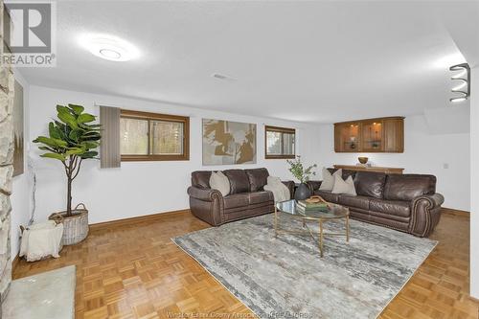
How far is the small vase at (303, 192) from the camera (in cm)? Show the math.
Edge pixels: (302, 182), (302, 200)
Real size ≈ 29.1 cm
Size in pixels = 200 - 182 = 18 px
Focal length ≈ 220 px
Depth = focal length * real size / size in pixels = 220 * 29.1 / 18 = 355.7 cm
